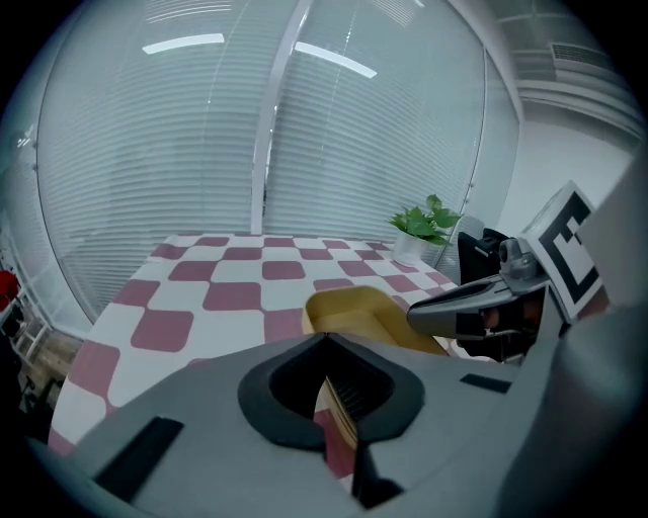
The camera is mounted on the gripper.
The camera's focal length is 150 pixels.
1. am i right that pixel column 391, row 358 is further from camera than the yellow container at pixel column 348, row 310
no
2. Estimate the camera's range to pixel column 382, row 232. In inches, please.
24.4
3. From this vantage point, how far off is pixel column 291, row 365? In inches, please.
2.7
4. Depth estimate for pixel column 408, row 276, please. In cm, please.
37.1
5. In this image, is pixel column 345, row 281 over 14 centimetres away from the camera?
yes
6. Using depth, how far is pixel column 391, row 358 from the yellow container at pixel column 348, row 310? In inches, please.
5.0
